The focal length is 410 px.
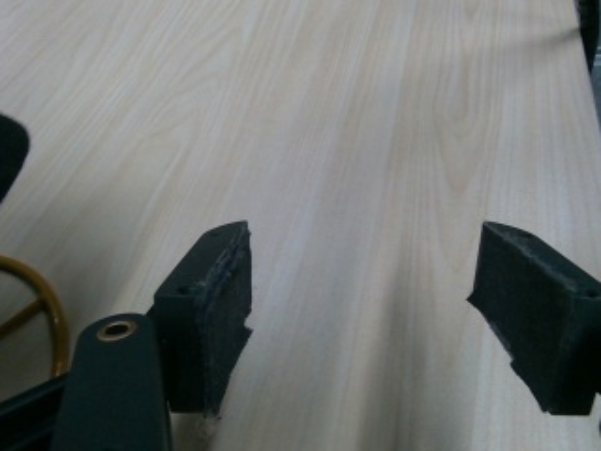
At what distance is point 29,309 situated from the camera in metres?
0.202

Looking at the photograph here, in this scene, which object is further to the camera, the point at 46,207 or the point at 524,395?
the point at 46,207

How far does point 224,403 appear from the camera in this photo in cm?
16.2

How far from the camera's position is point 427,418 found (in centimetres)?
14.5

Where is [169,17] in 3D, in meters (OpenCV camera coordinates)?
(-0.107, -0.171, 0.343)

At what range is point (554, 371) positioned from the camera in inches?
2.84

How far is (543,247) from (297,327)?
111 millimetres

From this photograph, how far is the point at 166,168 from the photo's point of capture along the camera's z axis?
24.2 centimetres

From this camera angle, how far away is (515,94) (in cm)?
22.6

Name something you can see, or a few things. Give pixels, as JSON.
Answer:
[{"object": "ring", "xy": [32, 290]}]

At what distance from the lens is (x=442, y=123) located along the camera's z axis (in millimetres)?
224

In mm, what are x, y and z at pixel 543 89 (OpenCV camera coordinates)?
(141, -79, 225)

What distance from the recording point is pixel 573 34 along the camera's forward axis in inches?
9.69

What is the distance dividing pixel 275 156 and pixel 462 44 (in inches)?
5.78

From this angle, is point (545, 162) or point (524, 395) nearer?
point (524, 395)

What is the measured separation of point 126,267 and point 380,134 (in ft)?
0.493

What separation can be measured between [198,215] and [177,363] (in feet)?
0.489

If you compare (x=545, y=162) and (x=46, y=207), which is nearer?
(x=545, y=162)
